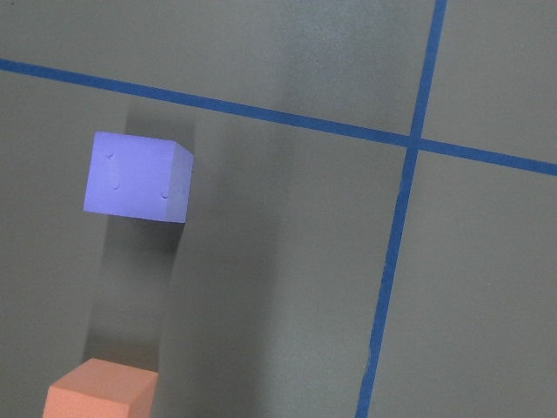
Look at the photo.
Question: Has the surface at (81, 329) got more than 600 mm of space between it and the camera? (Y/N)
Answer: N

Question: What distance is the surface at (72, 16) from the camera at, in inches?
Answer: The camera is separated from the surface at (72, 16) by 14.4 in.

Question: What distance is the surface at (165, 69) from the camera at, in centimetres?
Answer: From the lens, the surface at (165, 69) is about 36.2 cm away.

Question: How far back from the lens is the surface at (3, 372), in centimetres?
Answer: The depth of the surface at (3, 372) is 35.3 cm.

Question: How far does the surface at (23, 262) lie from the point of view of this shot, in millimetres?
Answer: Relative to the camera, the surface at (23, 262) sits at a depth of 356 mm.

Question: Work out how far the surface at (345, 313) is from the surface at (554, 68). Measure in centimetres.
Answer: The 3D distance between the surface at (345, 313) and the surface at (554, 68) comes to 28.6 cm.

